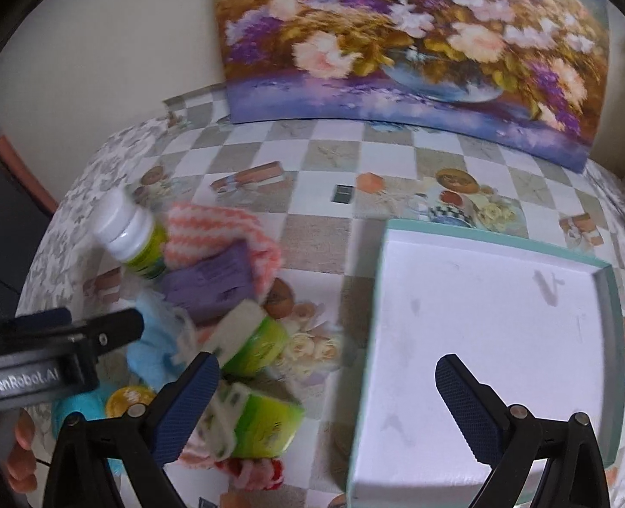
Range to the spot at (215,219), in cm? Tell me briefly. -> From the lens, the spot at (215,219) is about 21.8 cm away.
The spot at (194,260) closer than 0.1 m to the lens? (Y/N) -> N.
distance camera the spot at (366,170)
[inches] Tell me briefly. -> In this image, the depth of the spot at (366,170) is roughly 11.1 in.
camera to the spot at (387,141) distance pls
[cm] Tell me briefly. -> The distance between the lens and the spot at (387,141) is 30.3 cm.
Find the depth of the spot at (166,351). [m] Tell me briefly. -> From the viewpoint of this photo, the spot at (166,351) is 0.146 m away.
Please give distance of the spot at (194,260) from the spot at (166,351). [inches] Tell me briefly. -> Straight-line distance, the spot at (194,260) to the spot at (166,351): 3.5 in.
